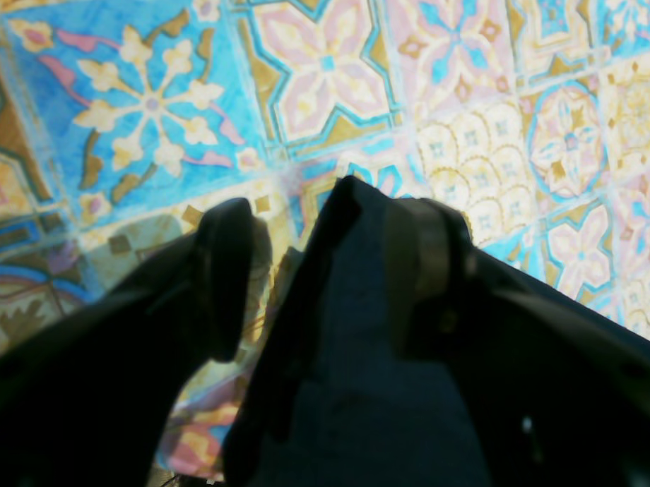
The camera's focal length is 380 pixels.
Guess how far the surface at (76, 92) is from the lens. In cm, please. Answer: About 16.1 centimetres from the camera.
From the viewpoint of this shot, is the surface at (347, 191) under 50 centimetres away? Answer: Yes
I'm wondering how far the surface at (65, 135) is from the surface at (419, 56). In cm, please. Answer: Somewhere around 18.4 centimetres.
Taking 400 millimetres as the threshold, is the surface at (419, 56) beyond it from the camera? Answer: No
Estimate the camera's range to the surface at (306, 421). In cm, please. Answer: Approximately 17.7 centimetres.
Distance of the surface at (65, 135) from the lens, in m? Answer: It's about 0.160 metres away.
